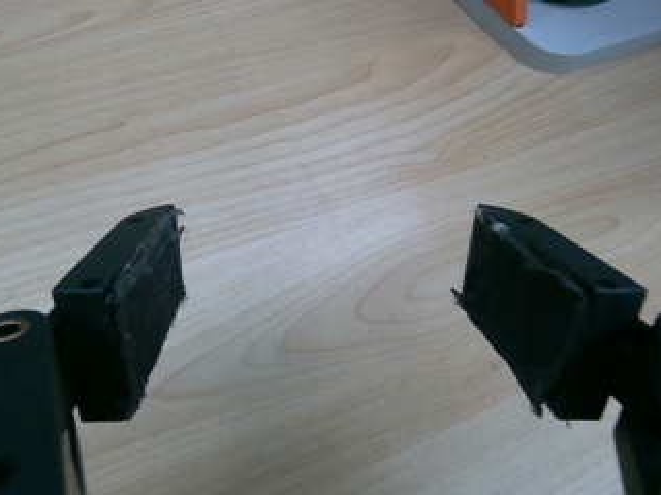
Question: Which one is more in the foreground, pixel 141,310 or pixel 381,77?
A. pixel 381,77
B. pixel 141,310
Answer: B

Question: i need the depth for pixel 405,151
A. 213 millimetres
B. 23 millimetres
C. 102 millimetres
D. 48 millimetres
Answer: A

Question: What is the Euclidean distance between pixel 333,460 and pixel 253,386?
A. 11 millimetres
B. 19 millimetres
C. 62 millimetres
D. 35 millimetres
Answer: D

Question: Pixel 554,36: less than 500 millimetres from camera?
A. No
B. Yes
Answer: B

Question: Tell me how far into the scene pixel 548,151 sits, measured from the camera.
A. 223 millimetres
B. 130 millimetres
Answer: A

